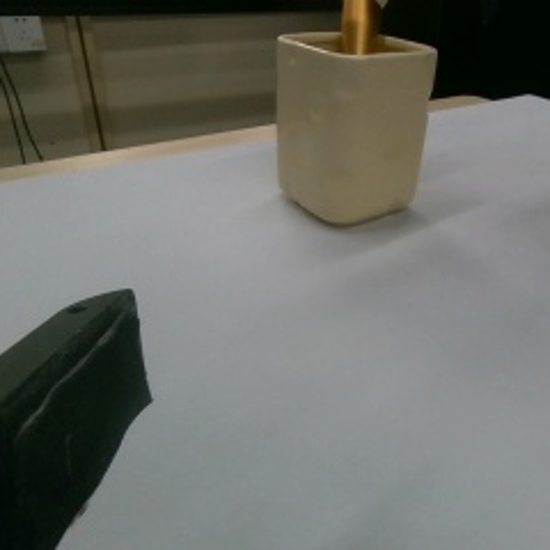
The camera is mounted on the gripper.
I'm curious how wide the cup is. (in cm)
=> 9.6 cm
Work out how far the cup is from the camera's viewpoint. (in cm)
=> 27.8 cm
